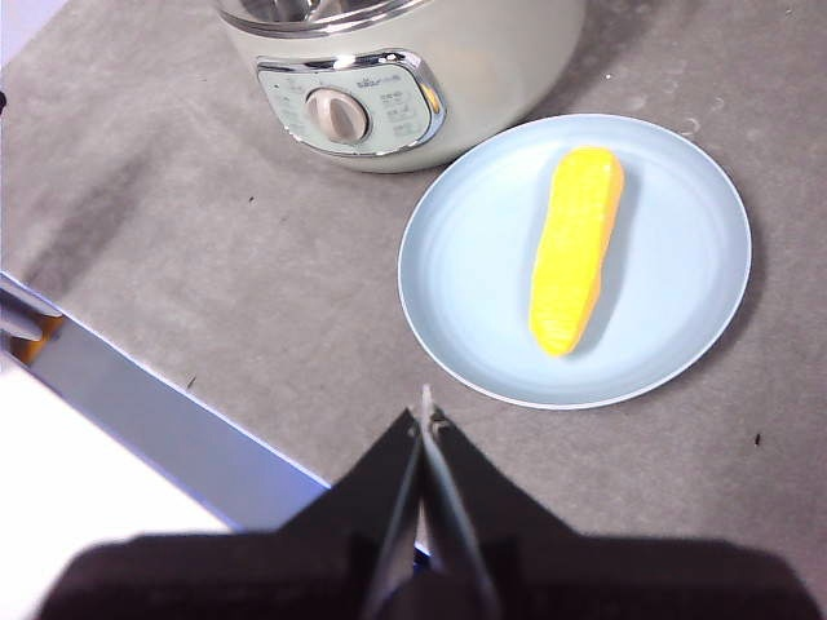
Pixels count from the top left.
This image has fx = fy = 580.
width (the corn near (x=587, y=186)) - 36 mm
